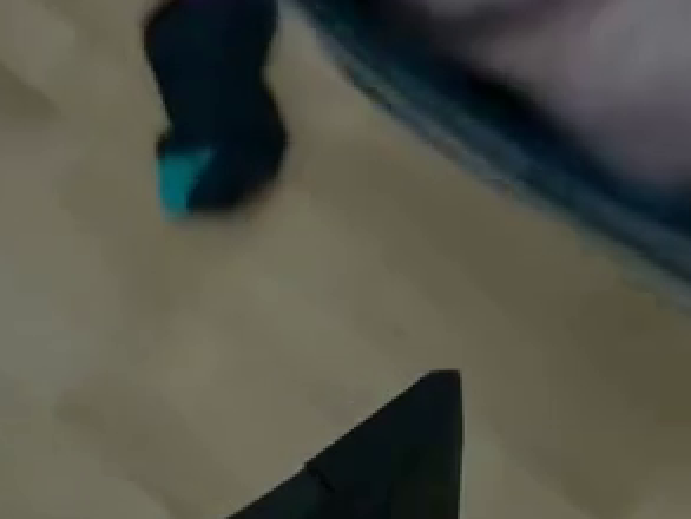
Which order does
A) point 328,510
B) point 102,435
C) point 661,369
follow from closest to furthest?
point 328,510, point 661,369, point 102,435

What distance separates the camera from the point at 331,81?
0.464 m

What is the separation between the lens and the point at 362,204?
43.8 centimetres

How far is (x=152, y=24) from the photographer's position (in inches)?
18.76

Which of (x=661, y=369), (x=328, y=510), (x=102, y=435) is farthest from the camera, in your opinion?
(x=102, y=435)

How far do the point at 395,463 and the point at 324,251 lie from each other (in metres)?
0.362

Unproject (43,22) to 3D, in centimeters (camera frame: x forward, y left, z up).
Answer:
(51.8, 17.9, 14.5)

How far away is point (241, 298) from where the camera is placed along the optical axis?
0.438 meters

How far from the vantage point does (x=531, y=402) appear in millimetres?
386

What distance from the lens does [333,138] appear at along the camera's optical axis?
45.3cm

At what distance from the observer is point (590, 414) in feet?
1.240

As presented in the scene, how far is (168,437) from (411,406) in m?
0.357

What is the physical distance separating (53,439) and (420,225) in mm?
224

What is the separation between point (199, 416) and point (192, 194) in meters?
0.120

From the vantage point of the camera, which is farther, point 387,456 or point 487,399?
point 487,399

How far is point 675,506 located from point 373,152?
25.2 cm

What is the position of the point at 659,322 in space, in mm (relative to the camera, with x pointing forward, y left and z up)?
(382, -166, -33)

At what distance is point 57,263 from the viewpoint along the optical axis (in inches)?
18.46

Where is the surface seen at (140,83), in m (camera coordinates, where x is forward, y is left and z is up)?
(0.491, 0.118, 0.104)

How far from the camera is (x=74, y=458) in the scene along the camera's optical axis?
0.435 meters

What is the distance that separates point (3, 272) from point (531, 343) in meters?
0.297

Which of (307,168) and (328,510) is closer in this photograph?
(328,510)
